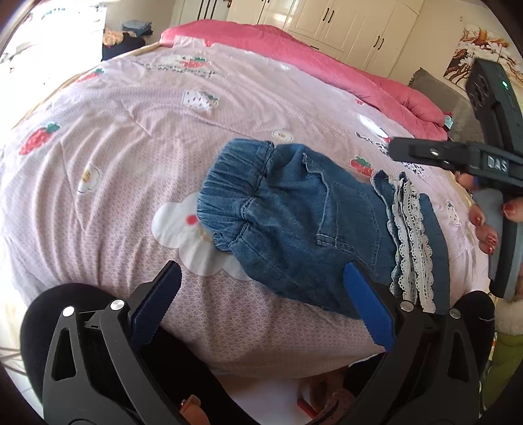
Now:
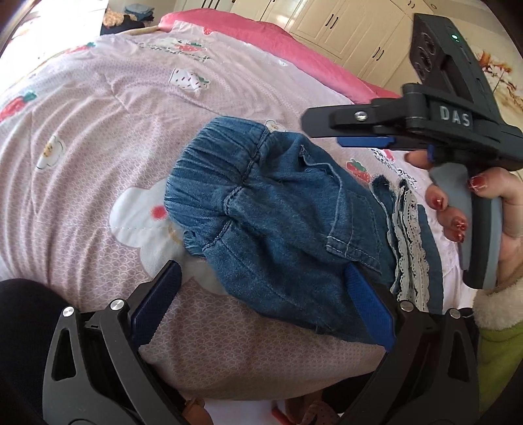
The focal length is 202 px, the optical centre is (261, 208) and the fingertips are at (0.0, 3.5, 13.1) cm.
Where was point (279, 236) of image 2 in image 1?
[281, 231]
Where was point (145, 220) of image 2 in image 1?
[182, 227]
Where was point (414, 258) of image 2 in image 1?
[414, 244]
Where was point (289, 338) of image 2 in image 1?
[301, 315]
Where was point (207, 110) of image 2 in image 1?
[220, 128]
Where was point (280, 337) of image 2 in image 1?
[294, 313]
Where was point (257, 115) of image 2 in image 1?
[265, 126]
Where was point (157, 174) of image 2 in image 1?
[187, 189]
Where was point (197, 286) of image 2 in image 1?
[226, 274]
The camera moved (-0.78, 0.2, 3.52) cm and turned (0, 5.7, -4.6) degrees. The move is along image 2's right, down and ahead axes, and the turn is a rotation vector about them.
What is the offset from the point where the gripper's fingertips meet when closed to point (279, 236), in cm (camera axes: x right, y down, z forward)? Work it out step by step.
Match in image 1: (281, 231)
Lens distortion: small
Corrected for the turn = (281, 231) rotated by (0, -5.7, 4.6) degrees = (259, 232)
Shift in x = 259 - 279 = -20 px
Pixels from centre = 259 - 261 = -2 px
Depth = (focal length * move right - pixels from centre * move ahead) / shift = (202 * (-0.78) - (-2) * 3.52) / (-20) = (-157.56 - (-7.04)) / (-20) = -150.52 / (-20) = 7.5 cm
Right of the camera = (x - centre x) * depth / focal length = (279 - 261) * 7.5 / 202 = 0.7 cm
Down from the camera = (y - centre y) * depth / focal length = (236 - 208) * 7.5 / 202 = 1.0 cm
Offset = (right, down, depth) - fingertips = (0.7, 1.0, 7.5) - (0.0, 3.5, 13.1) = (0.7, -2.5, -5.6) cm
Is that point where the fingertips would close? no
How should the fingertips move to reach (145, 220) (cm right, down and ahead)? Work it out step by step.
Match in image 1: (182, 227)
Lens distortion: too large to triangulate
Estimated depth: about 11.2 cm
Right of the camera: about -7.3 cm
Down from the camera: about 0.8 cm
Offset = (right, down, depth) - fingertips = (-7.3, 0.8, 11.2) - (0.0, 3.5, 13.1) = (-7.3, -2.7, -1.9) cm
Is that point where the fingertips would close? no
